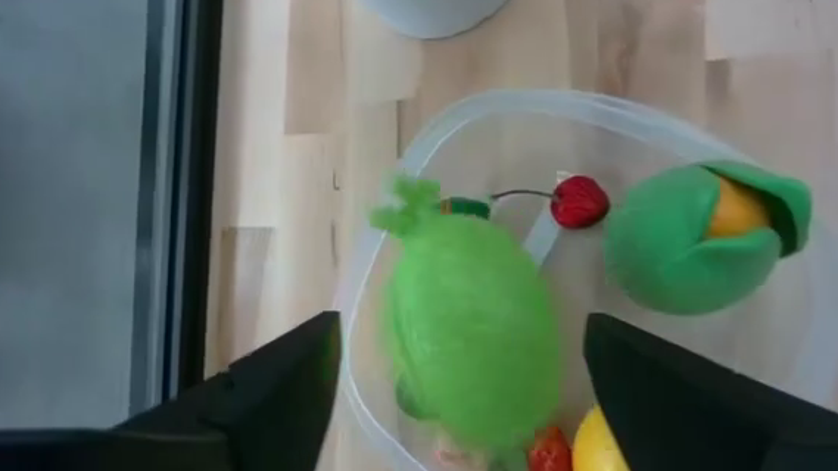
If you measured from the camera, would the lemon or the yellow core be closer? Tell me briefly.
The closer one is the yellow core.
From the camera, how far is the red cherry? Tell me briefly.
The red cherry sits about 25 cm away.
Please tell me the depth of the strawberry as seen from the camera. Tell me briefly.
The strawberry sits about 24 cm away.
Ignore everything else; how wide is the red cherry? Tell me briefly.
Around 3 cm, I'd say.
